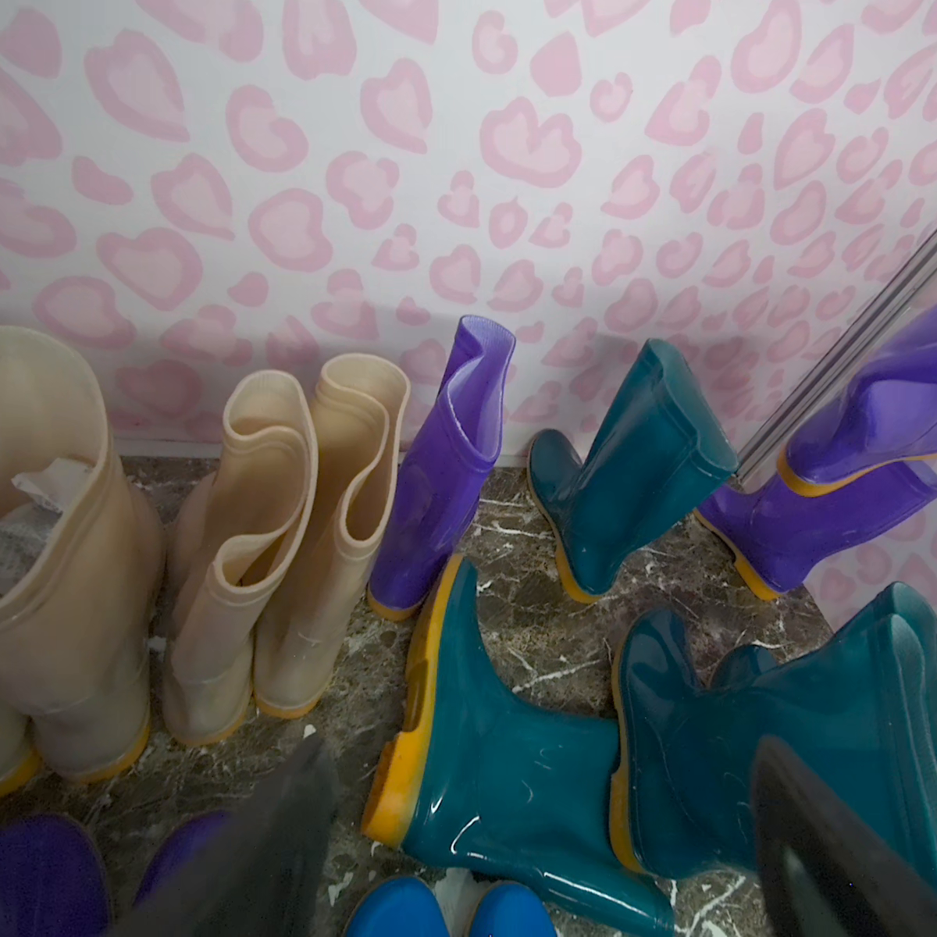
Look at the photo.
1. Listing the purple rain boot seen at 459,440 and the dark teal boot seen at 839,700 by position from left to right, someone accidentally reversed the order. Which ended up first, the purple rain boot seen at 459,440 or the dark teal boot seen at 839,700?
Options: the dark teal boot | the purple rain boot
the dark teal boot
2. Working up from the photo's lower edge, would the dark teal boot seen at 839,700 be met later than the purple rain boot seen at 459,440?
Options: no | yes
no
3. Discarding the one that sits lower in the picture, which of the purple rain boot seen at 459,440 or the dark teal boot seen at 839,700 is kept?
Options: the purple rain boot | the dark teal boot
the purple rain boot
